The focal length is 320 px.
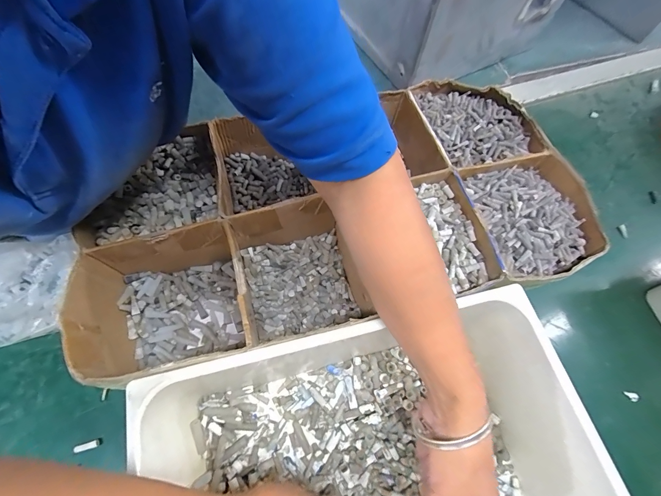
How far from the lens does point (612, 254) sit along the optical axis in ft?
1.582

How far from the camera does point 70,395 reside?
1.154 feet

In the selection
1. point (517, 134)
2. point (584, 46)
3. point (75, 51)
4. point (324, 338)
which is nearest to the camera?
point (75, 51)

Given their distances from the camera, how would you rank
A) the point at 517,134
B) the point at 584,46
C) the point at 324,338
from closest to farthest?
1. the point at 324,338
2. the point at 517,134
3. the point at 584,46

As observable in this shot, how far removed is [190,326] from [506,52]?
67.1cm

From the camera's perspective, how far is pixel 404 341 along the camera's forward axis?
0.262 metres

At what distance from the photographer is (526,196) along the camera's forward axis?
1.140 ft

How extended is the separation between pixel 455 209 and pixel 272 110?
237mm

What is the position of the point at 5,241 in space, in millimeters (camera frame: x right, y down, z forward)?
(-383, -8, 363)

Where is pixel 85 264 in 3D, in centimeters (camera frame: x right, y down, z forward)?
(-22.7, 1.5, 28.8)

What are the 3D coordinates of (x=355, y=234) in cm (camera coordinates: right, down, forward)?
(1.9, -1.1, 24.7)

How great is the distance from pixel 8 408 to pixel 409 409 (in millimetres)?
437

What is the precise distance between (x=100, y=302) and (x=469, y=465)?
1.153ft

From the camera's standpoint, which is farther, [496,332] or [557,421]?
[496,332]

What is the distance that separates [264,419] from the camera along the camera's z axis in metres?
0.348

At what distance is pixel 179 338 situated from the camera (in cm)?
35.7

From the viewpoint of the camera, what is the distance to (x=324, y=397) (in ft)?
1.167

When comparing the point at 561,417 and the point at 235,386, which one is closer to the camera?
the point at 561,417

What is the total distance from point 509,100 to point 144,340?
52.3 cm

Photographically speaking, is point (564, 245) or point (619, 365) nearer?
point (564, 245)

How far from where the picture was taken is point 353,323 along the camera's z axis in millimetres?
281

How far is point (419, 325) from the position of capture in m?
0.243

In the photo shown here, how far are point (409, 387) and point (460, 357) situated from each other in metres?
0.141
